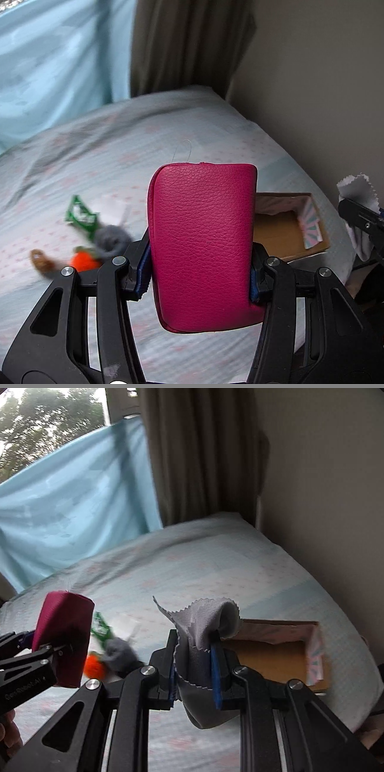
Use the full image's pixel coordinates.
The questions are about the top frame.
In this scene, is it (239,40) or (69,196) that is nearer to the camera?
(69,196)

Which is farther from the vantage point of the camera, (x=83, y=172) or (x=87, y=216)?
(x=83, y=172)

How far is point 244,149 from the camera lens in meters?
0.640

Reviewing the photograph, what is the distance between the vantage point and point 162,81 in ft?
2.234

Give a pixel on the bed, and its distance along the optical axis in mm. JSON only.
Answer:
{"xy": [167, 142], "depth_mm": 590}

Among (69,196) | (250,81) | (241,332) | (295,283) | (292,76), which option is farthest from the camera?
(250,81)

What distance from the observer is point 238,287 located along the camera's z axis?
0.246 ft

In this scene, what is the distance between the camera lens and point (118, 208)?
0.442 meters

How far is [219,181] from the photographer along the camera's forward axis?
0.090 meters

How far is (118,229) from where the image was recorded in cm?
35.0

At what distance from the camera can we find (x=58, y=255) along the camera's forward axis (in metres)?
0.339

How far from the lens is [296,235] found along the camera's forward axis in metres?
0.458

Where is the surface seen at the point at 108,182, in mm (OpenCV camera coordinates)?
(-236, -26, 475)

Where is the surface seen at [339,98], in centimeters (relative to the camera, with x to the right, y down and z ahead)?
(55.9, -34.9, 44.9)

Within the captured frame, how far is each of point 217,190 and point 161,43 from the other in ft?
2.389

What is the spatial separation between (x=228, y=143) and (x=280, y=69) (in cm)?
44.5

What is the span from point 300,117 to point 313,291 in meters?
0.799

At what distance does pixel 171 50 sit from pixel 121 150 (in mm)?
465
